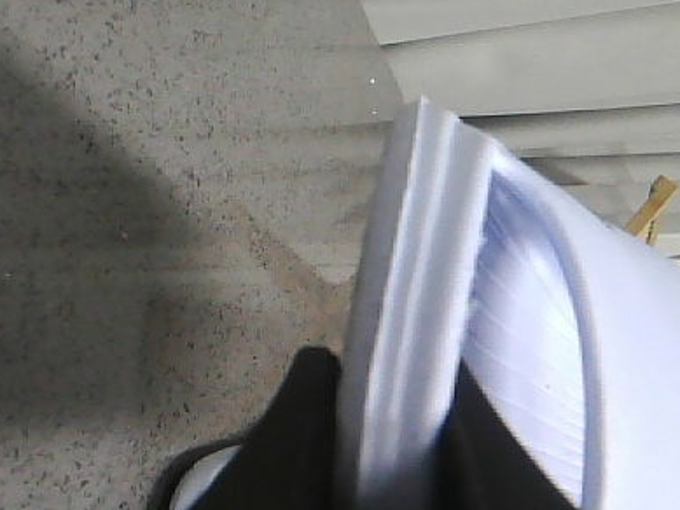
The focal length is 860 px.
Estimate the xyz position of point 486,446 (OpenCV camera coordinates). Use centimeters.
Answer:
(1.5, 1.9, 8.9)

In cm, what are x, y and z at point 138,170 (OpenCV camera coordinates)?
(-7.5, -3.2, 32.6)

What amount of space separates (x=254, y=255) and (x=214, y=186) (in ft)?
0.205

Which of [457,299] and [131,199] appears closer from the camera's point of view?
[457,299]

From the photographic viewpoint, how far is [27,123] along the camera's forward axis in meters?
0.260

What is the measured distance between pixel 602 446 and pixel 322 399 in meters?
0.052

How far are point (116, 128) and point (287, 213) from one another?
194 millimetres

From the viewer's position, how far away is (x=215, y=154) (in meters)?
0.395

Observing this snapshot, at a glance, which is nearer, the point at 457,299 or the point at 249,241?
the point at 457,299

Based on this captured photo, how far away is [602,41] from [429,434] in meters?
0.727

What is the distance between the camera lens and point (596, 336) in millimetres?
133

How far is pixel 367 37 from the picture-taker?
69.4cm

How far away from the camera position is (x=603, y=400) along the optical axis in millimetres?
131

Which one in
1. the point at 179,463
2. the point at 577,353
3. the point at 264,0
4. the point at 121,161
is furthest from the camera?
the point at 264,0

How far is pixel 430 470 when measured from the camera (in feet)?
0.303

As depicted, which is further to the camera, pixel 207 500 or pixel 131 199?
pixel 131 199

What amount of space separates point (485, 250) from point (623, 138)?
94.1 cm

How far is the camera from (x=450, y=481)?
8.8cm

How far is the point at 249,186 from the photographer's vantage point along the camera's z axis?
1.433 feet

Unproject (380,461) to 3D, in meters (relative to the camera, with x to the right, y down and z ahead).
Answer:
(0.004, 0.021, 0.090)

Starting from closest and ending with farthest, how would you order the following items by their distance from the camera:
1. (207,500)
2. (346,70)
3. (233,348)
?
(207,500) → (233,348) → (346,70)

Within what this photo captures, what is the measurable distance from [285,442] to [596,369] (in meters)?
0.062

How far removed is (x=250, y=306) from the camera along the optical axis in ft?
1.444
